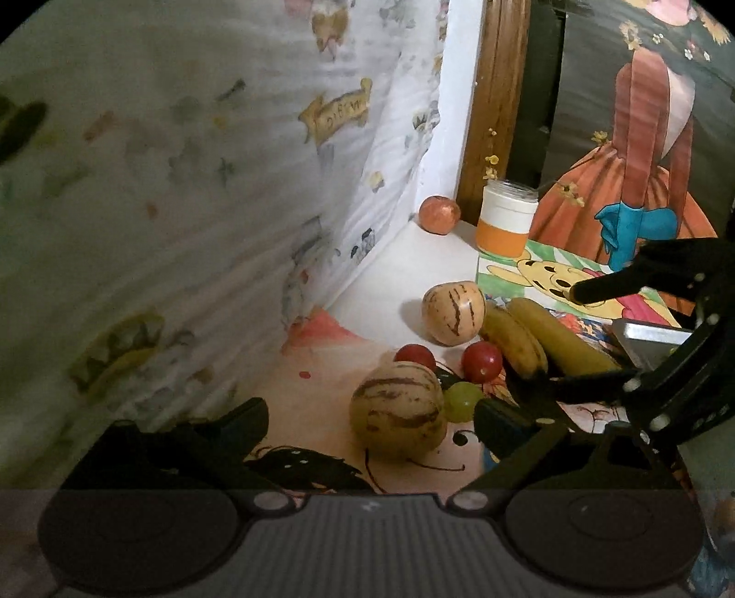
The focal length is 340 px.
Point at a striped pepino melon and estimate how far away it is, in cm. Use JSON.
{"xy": [396, 407], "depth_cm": 15.0}
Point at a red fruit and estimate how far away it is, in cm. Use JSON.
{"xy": [481, 358], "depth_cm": 22.5}
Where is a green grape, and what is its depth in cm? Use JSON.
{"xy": [460, 399], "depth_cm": 19.6}
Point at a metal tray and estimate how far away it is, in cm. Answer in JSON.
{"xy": [647, 343], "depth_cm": 30.3}
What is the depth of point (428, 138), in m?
0.365
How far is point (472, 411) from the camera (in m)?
0.197
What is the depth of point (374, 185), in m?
0.257
